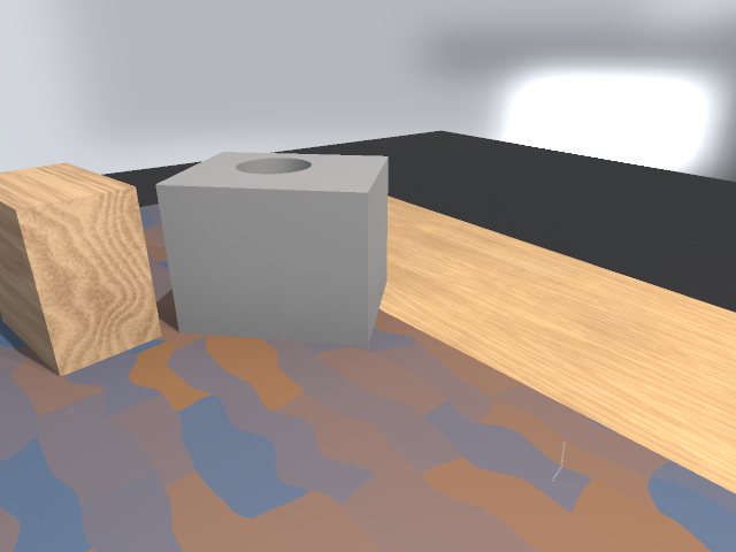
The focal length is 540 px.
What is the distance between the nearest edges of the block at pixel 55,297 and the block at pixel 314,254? 0.8 cm
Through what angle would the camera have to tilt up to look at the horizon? 24°
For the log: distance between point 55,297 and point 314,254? 10.6 cm
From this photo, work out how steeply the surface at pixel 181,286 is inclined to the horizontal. 90°
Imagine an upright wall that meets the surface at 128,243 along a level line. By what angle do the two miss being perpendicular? 90°
